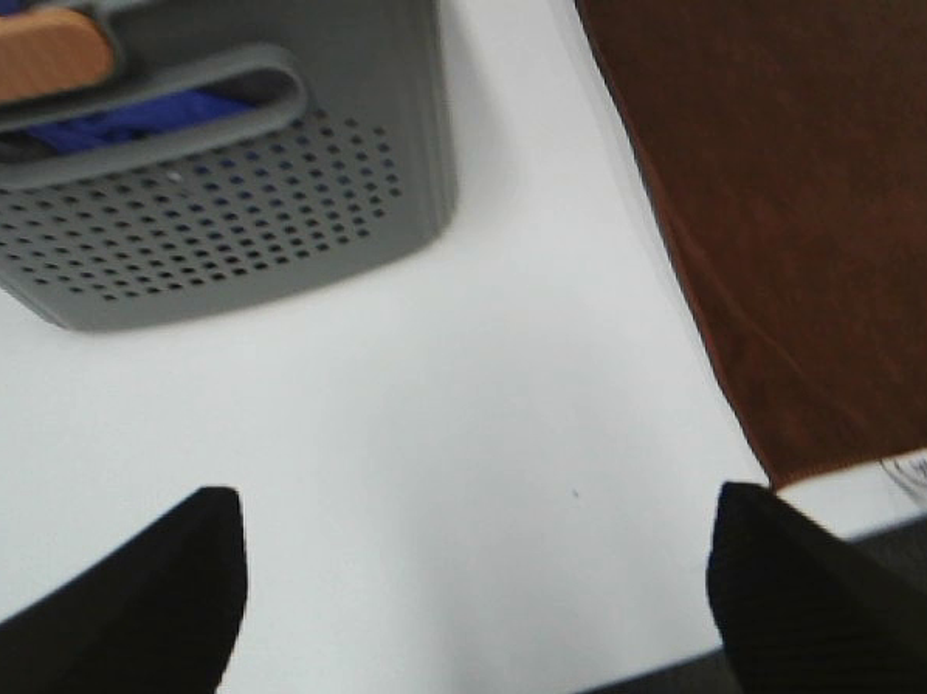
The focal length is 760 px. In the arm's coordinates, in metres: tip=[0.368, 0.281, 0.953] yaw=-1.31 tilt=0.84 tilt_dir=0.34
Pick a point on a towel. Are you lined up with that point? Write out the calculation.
Towel: at (805, 233)
Where the gripper would land if lowered vertically: (508, 657)
Error right in the picture ≈ 0.156 m
Error up in the picture ≈ 0.206 m
Picture right, in the arm's axes = (cos(yaw), sin(yaw)) = (cos(-1.31), sin(-1.31)) = (0.258, -0.966)
Picture up, in the arm's axes = (-sin(yaw), cos(yaw)) = (0.966, 0.258)
Move = error right * picture right + error up * picture up = 0.156 * (0.258, -0.966) + 0.206 * (0.966, 0.258) = (0.239, -0.098) m
Goal = tip + move = (0.368, 0.281) + (0.239, -0.098) = (0.607, 0.183) m
Distance to move = sqrt(0.239^2 + (-0.098)^2) = 0.258 m
Lined up (within 0.02 m)? 0.258 >= 0.02, so no
